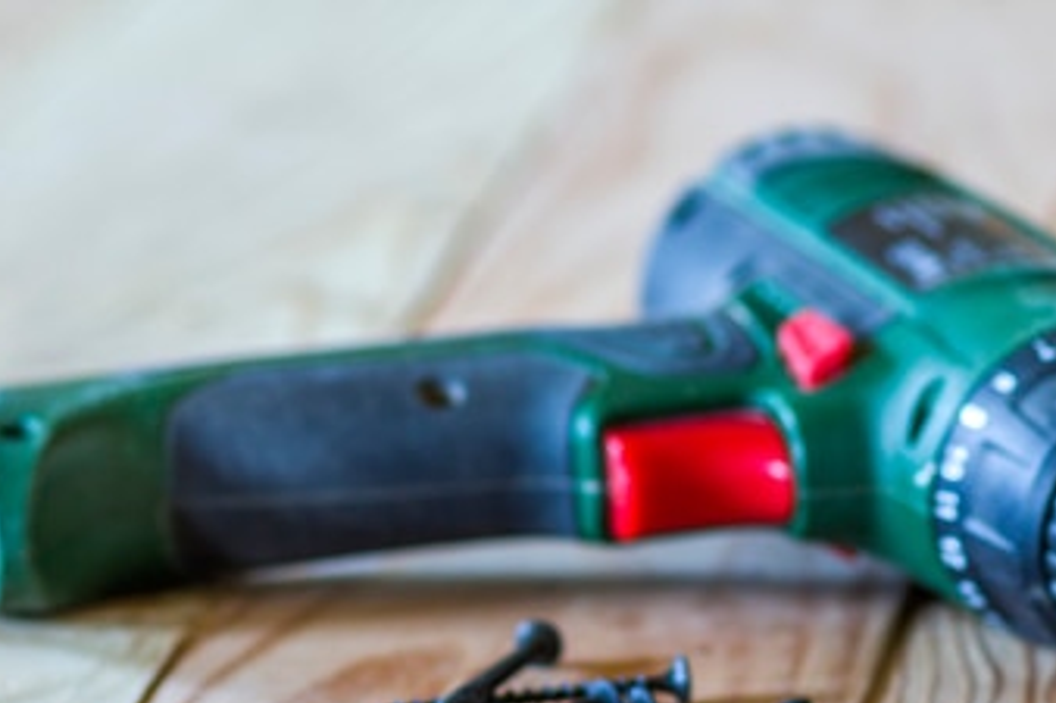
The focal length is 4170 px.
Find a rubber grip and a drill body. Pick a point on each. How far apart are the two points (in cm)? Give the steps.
Rubber grip: pixel (410, 438), depth ~ 61.7 cm
Drill body: pixel (717, 420), depth ~ 61.6 cm
Gap in the image plane ~ 4.5 cm
Depth gap = 61.7 - 61.6 = 0.1 cm
Total distance = sqrt(gap in the image plane**2 + depth gap**2) = sqrt(4.5**2 + 0.1**2) = 4.5 cm
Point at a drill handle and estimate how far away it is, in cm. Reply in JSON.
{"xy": [307, 457], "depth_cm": 61.4}
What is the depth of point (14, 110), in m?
0.819
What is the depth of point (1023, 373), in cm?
58.5
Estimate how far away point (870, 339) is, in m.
0.615
